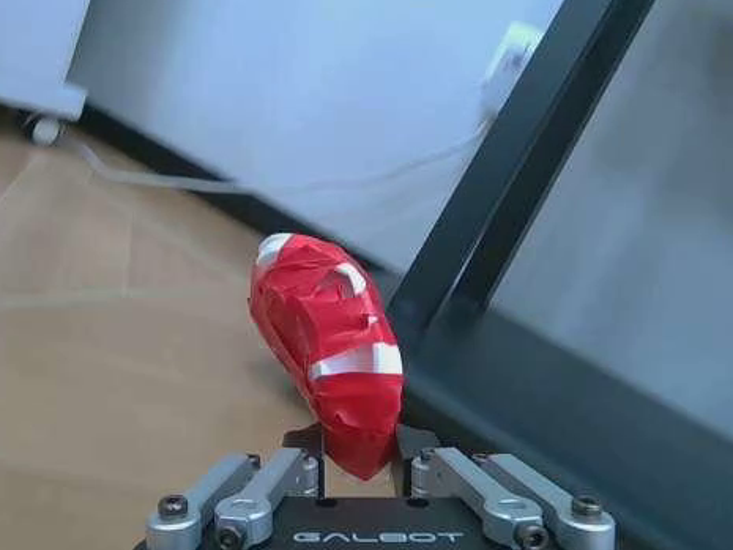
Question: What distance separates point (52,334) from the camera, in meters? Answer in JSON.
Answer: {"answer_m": 0.441}

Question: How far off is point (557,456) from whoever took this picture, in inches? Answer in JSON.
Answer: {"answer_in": 17.0}

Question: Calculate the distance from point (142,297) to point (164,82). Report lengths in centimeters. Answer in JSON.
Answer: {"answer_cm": 63.8}

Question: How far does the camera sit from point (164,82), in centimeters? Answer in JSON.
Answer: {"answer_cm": 108.7}

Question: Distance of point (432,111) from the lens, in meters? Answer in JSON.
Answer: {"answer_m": 0.905}

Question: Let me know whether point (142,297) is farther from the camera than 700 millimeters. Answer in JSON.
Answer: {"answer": false}

